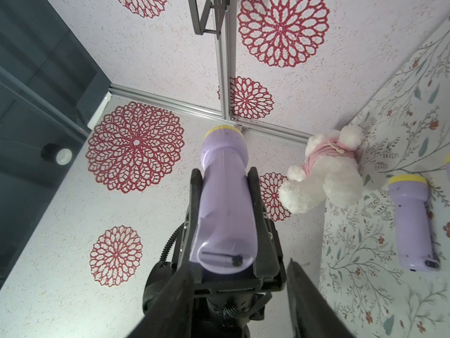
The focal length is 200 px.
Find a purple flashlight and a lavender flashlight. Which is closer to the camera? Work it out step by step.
Purple flashlight: at (225, 242), depth ≈ 10.1 cm
Lavender flashlight: at (409, 189), depth ≈ 28.4 cm
Compare the depths: 10.1 < 28.4
Closer: purple flashlight
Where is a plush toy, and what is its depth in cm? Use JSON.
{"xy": [328, 177], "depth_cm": 41.0}
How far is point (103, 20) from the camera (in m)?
0.567
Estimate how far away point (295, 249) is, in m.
0.671
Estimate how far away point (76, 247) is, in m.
0.654
